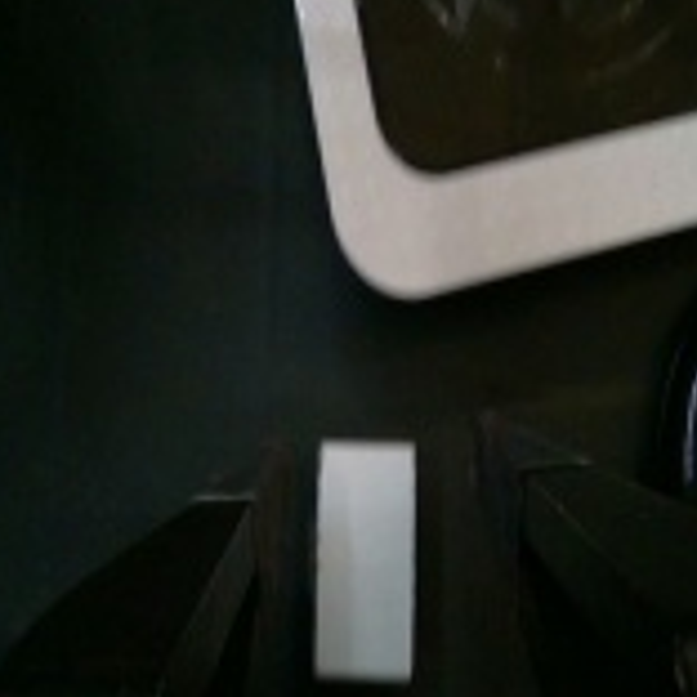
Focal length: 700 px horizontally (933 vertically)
From the lens, the tabletop seen at <113, 270> is about 15.1 centimetres away.
From the viewpoint of this photo, the spot at pixel <283, 252> is 15.3 centimetres away.
From the viewpoint of this photo, the spot at pixel <301, 395> is 14.9 centimetres away.
